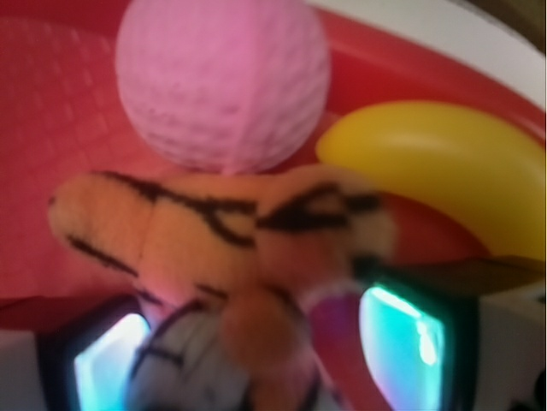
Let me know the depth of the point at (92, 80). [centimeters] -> The point at (92, 80) sits about 7.9 cm away.
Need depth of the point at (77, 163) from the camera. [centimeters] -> 7.6 cm.
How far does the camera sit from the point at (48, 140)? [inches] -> Depth: 3.0 in.
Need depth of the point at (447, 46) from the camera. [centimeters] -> Maybe 8.4 cm.
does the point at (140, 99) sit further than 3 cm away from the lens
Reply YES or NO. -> YES
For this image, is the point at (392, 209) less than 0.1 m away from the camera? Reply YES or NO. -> YES
